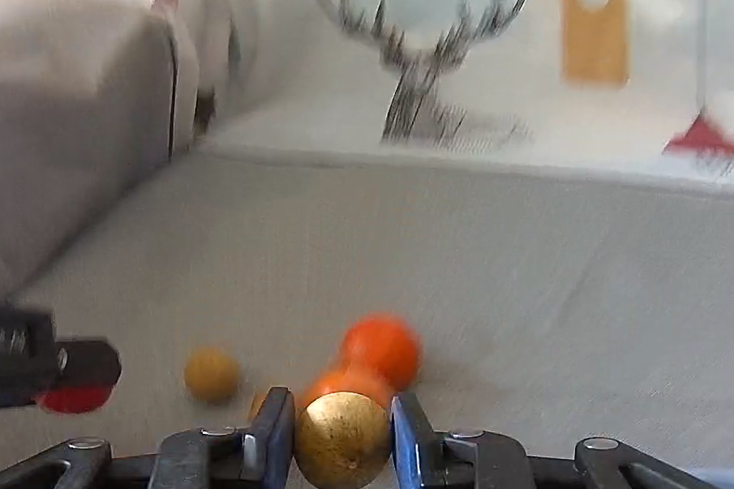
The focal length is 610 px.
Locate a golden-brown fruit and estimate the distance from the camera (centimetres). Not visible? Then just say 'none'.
341,440, 12.4 cm
